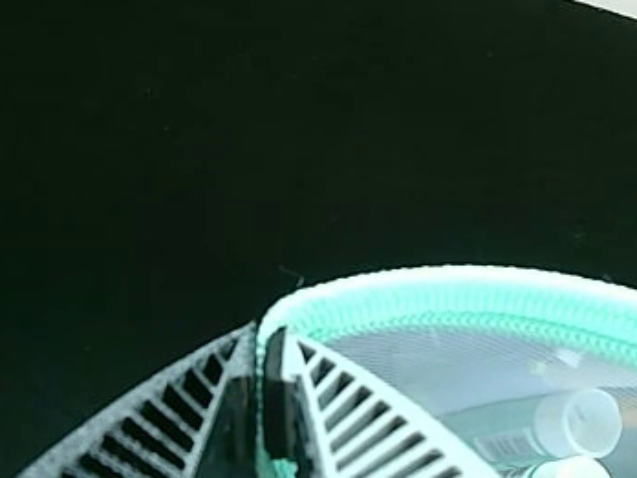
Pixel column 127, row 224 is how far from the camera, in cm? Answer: 36.3 cm
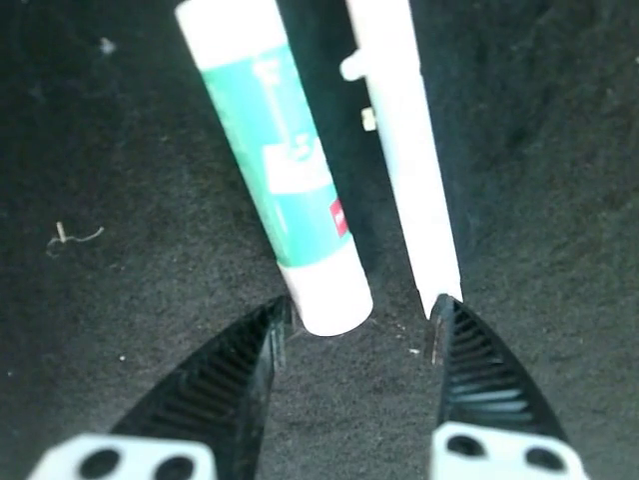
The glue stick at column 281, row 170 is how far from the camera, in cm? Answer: 10.8 cm
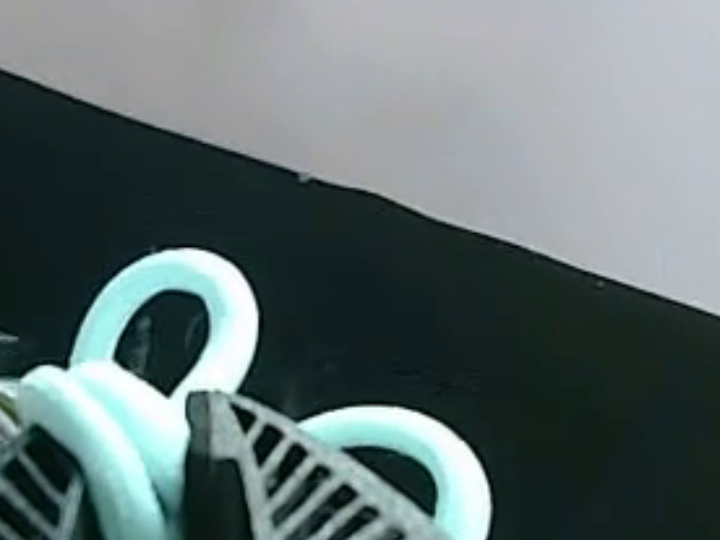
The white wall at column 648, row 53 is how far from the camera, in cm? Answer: 52.7 cm
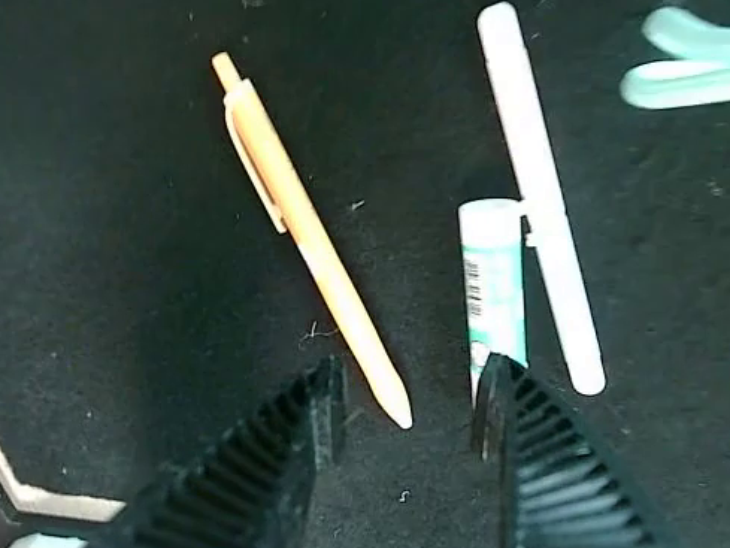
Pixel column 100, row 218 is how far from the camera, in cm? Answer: 23.7 cm
